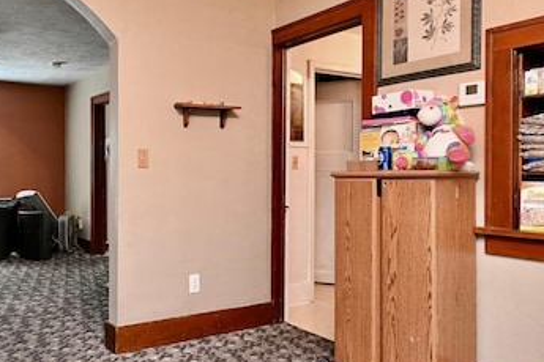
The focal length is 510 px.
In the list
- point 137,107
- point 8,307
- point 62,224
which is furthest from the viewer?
point 62,224

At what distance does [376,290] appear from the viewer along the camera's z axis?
2609mm

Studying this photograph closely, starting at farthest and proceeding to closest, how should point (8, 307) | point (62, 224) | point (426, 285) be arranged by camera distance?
point (62, 224)
point (8, 307)
point (426, 285)

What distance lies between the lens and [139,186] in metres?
3.12

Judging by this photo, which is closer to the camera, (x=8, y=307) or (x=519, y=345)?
(x=519, y=345)

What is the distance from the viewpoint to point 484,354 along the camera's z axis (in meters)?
2.58

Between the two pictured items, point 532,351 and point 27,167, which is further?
point 27,167

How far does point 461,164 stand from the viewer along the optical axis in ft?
8.20

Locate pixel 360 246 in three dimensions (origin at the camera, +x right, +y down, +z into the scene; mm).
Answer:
(433, 336, 2688)

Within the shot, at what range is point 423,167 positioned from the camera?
2.57 metres

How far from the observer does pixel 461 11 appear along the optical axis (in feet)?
8.79

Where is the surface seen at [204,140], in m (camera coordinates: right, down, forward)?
(-0.48, -0.28, 3.45)

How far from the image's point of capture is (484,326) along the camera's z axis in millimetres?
2586

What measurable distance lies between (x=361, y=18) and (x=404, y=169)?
3.56 feet

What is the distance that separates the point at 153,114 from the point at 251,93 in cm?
81

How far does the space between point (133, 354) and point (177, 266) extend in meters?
0.62

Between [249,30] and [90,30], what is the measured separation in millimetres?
1953

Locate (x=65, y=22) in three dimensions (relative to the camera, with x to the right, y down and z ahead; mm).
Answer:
(-1913, -1469, 4470)

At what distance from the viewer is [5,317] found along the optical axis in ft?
11.8

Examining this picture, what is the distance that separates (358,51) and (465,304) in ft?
9.69

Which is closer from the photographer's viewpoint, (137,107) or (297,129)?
(137,107)

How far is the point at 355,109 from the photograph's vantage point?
529 centimetres

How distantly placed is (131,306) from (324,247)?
2724 mm
